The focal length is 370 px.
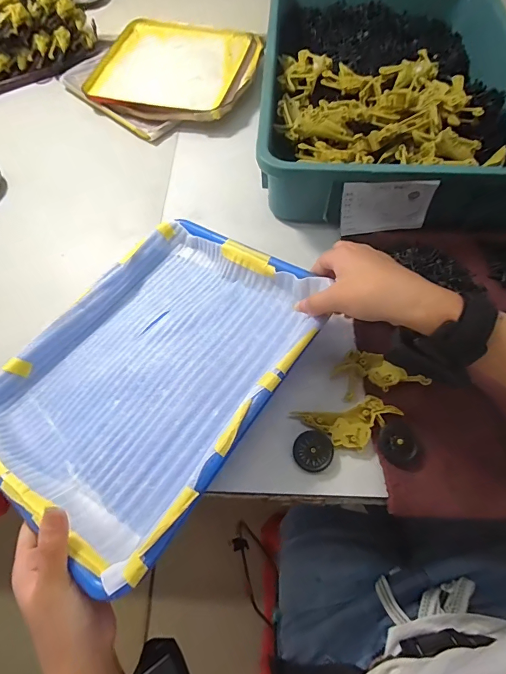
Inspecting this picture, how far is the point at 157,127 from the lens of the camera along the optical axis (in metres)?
0.583

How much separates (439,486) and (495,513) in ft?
0.166

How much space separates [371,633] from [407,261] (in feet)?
1.371

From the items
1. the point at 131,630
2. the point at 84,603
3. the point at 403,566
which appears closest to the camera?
the point at 84,603

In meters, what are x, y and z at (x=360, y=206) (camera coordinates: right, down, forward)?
(0.134, -0.164, 0.460)

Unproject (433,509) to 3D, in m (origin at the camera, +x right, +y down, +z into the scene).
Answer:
(0.166, 0.159, 0.342)

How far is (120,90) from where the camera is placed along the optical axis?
62.5 cm

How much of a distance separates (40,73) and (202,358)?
663 mm

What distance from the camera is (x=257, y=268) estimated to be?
1.375ft

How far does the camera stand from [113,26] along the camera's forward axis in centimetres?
75.5

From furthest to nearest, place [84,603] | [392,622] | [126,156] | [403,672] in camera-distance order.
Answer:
[126,156], [392,622], [403,672], [84,603]

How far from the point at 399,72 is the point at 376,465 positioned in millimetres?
584

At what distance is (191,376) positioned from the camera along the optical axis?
0.371m

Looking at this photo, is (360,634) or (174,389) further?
(360,634)

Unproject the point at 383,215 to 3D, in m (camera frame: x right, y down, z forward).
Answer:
(0.168, -0.156, 0.473)

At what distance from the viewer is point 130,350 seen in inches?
15.70

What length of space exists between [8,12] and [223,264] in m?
0.596

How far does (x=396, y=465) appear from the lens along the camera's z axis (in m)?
0.355

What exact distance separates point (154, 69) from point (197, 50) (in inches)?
3.49

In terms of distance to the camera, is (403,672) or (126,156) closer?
(403,672)

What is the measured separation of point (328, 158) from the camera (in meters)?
0.488

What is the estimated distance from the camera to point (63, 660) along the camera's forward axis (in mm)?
262

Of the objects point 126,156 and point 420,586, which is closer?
point 420,586
